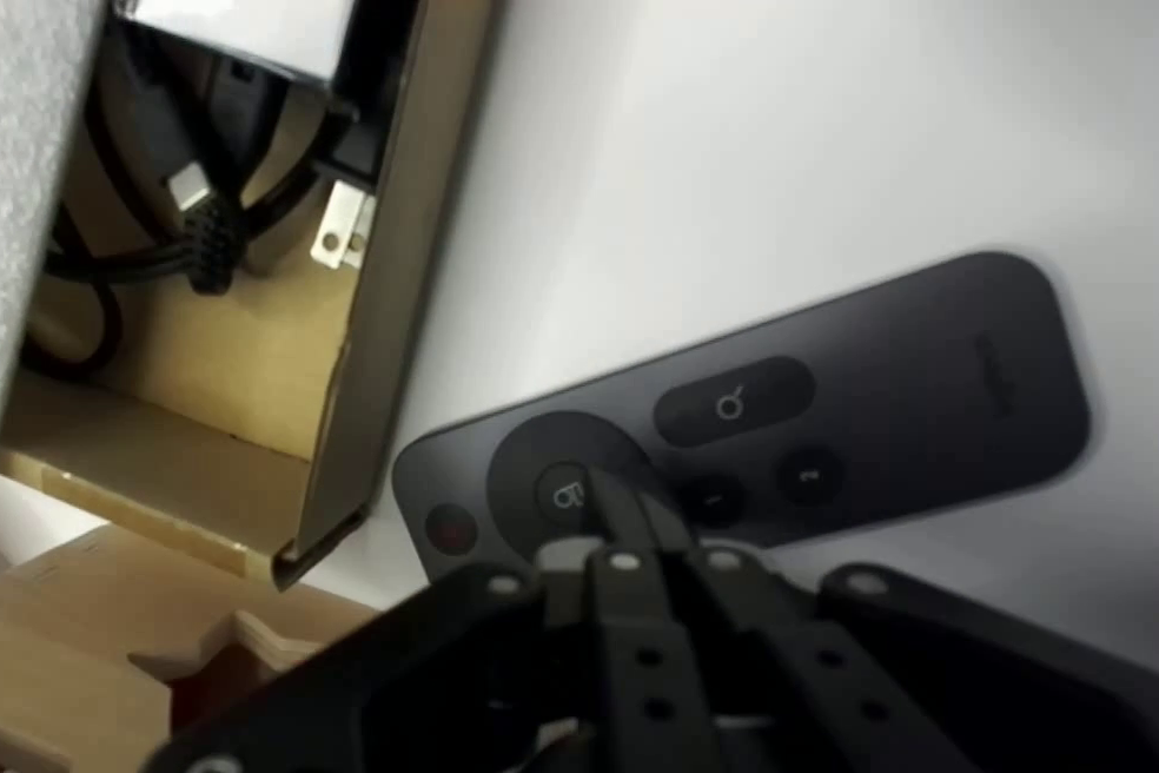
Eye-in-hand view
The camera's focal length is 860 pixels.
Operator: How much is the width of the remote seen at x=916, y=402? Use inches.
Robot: 1.8
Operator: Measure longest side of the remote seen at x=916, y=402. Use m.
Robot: 0.144
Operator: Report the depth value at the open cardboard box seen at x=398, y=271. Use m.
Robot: 0.180
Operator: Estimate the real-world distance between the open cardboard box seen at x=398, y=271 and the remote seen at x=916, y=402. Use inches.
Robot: 4.2
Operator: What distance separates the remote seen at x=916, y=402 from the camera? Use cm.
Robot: 17.2
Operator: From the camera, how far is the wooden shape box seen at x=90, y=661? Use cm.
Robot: 18.2
